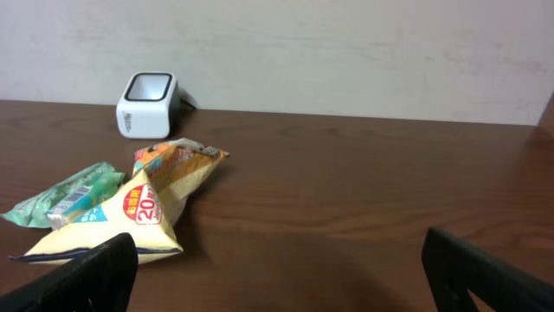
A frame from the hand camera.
Is the gripper going to be short of the snack bag at pixel (130, 213) even after moving 230 millimetres in the direction it points? Reply YES or NO.
Answer: NO
Which way to the teal packet at pixel (28, 213) from the tool tip, left or right?
Answer: Left
Before grasping the snack bag at pixel (130, 213), should you move the gripper right? Reply YES or NO.
Answer: NO
